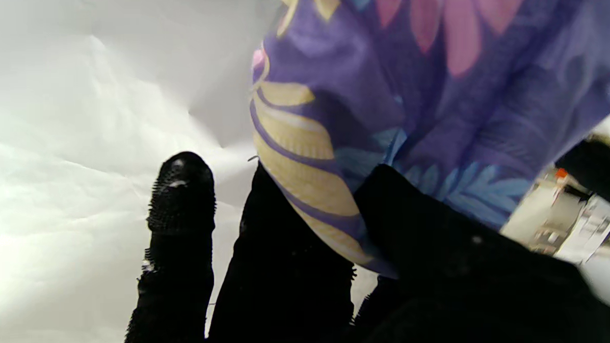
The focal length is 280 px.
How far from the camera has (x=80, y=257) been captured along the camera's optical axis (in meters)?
0.589

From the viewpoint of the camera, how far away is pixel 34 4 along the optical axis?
1.243 feet

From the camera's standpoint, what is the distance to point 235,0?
555 mm

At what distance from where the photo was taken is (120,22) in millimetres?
443

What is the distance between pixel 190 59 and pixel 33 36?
0.750 feet

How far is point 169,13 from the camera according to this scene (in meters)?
0.485

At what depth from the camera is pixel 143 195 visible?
0.612 m

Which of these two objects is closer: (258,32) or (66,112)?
(66,112)

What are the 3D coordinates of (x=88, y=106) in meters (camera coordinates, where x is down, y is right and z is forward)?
(-0.113, -0.375, 0.468)

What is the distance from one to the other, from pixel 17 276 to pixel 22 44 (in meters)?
0.463

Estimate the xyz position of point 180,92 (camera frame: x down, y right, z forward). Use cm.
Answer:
(-15.8, -25.0, 54.8)

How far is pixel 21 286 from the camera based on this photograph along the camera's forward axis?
0.553m

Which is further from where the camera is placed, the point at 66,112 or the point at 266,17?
the point at 266,17

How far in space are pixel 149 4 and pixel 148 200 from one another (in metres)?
0.395

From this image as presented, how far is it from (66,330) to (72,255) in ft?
0.634

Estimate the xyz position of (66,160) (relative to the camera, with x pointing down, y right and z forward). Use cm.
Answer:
(-2.1, -43.8, 49.4)

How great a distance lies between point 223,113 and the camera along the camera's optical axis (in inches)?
25.28

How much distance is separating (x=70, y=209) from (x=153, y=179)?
0.161 metres

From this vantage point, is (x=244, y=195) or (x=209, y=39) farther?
(x=244, y=195)

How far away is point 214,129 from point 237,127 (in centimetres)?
6.5

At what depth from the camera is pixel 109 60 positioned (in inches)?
17.83
